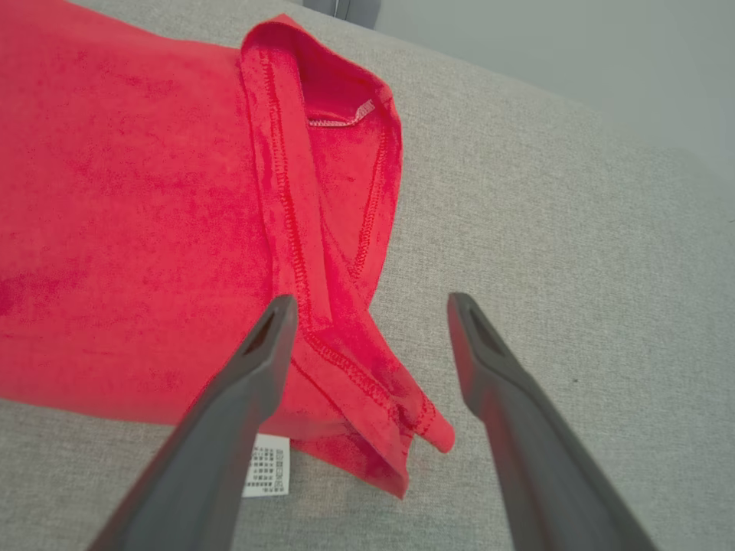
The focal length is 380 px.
Work out how far the spot at pixel (1, 163) is from the camera's viewpoint. I need it in centimeters.
13.4 centimeters.
how about the spot at pixel (102, 410), is it farther than 24 centimeters from the camera
Nope.
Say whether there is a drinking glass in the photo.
No, there isn't one.
If I'm looking through this camera, how far away is the spot at pixel (458, 493) in centimeters?
18.9 centimeters.
Need the farther of the spot at pixel (505, 105) and the shirt at (57, 191) from the camera.
The spot at pixel (505, 105).
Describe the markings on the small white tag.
The tag has rows of small dark printed marks on it.
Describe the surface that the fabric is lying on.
The fabric is lying on a flat, light grey surface with a fine, cloth-like texture.
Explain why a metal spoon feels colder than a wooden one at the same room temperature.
Metal conducts heat away from your hand faster than wood does, so it feels colder.
